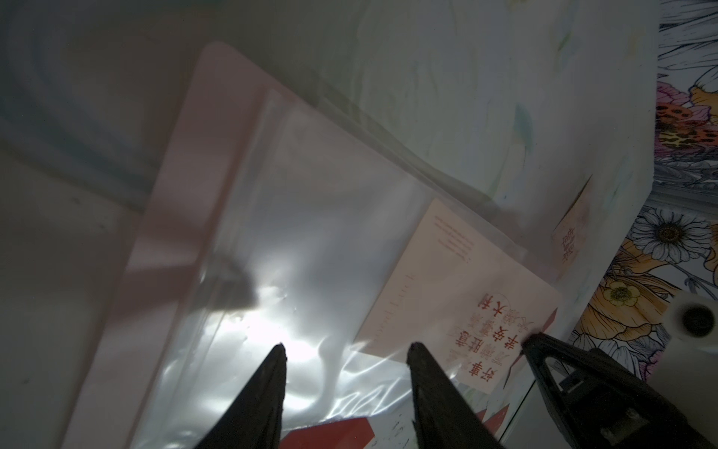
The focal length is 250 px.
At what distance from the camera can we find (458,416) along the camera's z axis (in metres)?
0.062

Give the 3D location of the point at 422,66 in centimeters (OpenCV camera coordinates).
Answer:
(3.3, -6.6, 11.8)

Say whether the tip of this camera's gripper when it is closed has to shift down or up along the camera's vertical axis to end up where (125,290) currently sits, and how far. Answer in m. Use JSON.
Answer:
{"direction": "up", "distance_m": 0.028}

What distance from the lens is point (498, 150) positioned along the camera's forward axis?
176 mm

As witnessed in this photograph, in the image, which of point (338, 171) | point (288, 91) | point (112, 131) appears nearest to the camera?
point (112, 131)

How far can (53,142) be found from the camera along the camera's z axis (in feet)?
0.206

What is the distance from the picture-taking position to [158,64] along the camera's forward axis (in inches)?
2.69

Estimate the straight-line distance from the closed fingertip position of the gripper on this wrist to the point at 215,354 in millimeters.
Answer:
59

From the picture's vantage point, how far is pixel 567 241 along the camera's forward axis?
1.121ft

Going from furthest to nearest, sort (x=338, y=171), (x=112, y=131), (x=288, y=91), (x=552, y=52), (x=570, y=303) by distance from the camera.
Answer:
(x=570, y=303)
(x=552, y=52)
(x=338, y=171)
(x=288, y=91)
(x=112, y=131)

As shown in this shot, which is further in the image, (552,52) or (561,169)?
(561,169)

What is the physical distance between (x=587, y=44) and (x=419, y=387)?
10.66 inches

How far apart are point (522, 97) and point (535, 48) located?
2.7cm

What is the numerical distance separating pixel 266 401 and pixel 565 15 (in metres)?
0.264

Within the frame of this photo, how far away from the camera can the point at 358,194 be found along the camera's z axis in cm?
11.9

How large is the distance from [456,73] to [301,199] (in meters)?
0.102

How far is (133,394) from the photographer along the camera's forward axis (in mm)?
94

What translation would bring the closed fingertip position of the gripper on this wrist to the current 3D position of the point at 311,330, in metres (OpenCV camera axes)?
(-0.021, 0.005, 0.036)

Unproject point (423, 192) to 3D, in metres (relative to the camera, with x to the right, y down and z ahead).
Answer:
(0.041, -0.013, 0.143)

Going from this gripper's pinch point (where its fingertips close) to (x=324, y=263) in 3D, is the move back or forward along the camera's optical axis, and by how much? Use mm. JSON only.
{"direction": "forward", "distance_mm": 27}

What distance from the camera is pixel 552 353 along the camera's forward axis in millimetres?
188

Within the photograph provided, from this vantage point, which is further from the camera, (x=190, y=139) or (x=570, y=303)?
(x=570, y=303)

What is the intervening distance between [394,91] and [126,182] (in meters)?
0.103

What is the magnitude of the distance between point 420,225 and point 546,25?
5.83 inches

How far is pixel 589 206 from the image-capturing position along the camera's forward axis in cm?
35.2

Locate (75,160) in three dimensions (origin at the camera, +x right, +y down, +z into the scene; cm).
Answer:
(-7.2, -1.4, 6.6)
